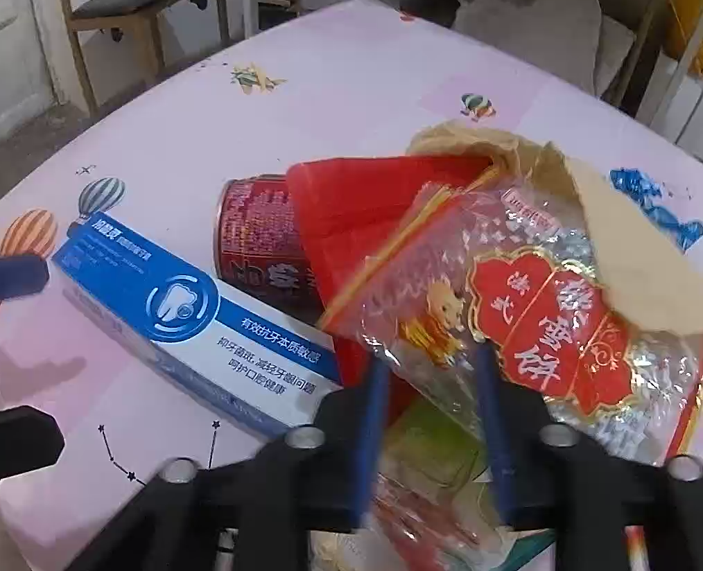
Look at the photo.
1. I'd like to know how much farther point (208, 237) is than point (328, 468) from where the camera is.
Looks like 18.7 cm.
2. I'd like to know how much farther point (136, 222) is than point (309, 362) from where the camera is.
Looks like 9.3 cm.
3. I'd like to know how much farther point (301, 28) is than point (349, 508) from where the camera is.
Looks like 41.7 cm.
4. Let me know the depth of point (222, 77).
Maybe 39.2 cm.
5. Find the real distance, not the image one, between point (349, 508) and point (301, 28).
Around 56.3 cm, point to point.
